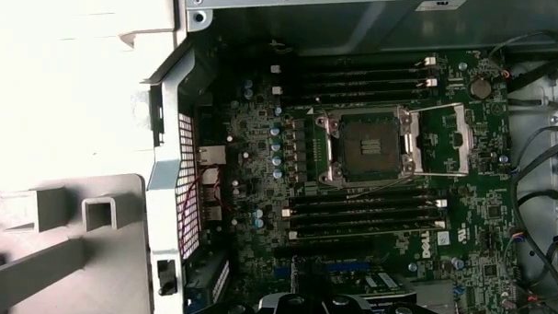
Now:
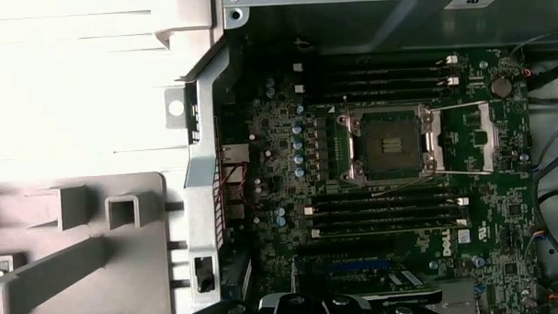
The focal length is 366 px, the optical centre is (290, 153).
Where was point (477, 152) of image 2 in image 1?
[456, 153]
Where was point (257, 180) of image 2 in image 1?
[235, 182]
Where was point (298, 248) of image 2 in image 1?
[276, 249]
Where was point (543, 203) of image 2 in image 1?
[523, 204]
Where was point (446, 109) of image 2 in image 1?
[425, 110]
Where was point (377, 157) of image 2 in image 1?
[356, 158]
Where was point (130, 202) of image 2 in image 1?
[108, 203]
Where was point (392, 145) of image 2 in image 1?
[371, 147]
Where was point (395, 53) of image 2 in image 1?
[374, 55]
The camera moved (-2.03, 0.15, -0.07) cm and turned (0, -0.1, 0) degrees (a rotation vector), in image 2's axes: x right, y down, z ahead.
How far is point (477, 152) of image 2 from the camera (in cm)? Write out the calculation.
Match in image 1: (456, 153)
Lens distortion: small
Without the rotation = (456, 153) rotated by (0, 0.1, 0) degrees = (457, 153)
Disparity in x = 457 - 477 = -20 px
Pixels from centre = 457 - 290 = 167 px
Depth = (focal length * move right - pixels from centre * move ahead) / disparity = (366 * (-2.03) - 167 * (-0.07)) / (-20) = (-742.98 - (-11.69)) / (-20) = -731.29 / (-20) = 36.6 cm
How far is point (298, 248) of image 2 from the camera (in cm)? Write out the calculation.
Match in image 1: (276, 249)
Lens distortion: small
Without the rotation = (276, 249) rotated by (0, 0.1, 0) degrees = (277, 249)
Disparity in x = 277 - 298 = -21 px
Pixels from centre = 277 - 290 = -13 px
Depth = (focal length * move right - pixels from centre * move ahead) / disparity = (366 * (-2.03) - (-13) * (-0.07)) / (-21) = (-742.98 - 0.91) / (-21) = -743.89 / (-21) = 35.4 cm
